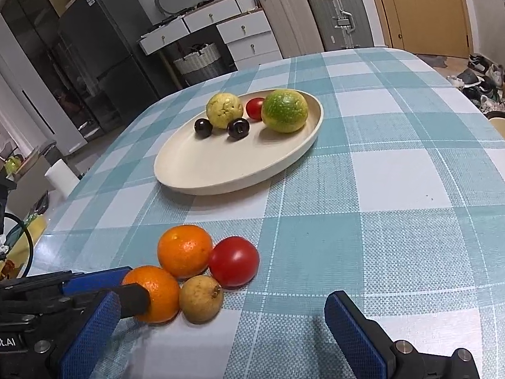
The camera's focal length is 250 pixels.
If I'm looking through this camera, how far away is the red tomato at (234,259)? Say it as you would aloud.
Fifteen centimetres

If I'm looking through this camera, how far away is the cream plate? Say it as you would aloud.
Twenty-seven centimetres

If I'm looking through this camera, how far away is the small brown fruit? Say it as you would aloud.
Fourteen centimetres

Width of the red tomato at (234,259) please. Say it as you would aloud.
Three centimetres

